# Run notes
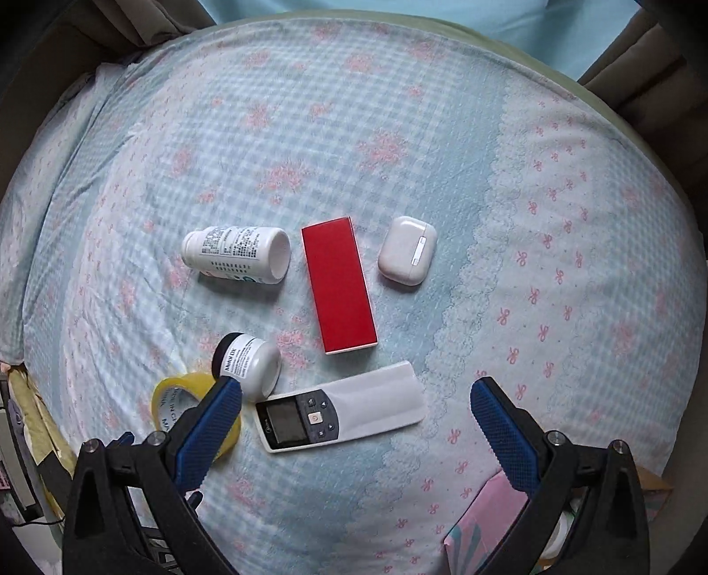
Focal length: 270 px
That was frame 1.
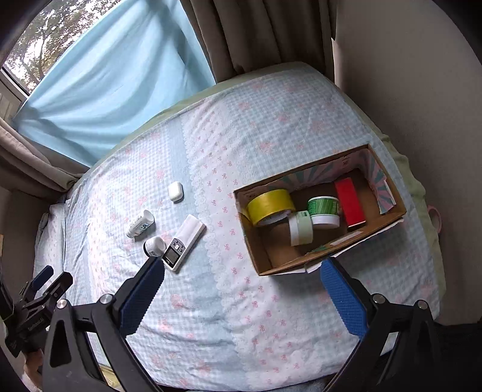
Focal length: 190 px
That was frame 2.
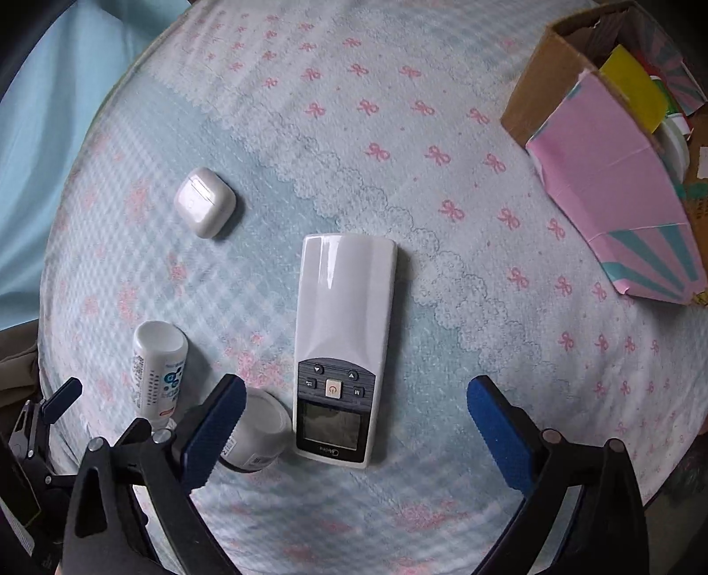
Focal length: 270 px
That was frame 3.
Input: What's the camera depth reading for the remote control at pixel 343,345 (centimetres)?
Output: 15.9 cm.
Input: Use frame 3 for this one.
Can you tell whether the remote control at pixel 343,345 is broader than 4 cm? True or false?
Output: True.
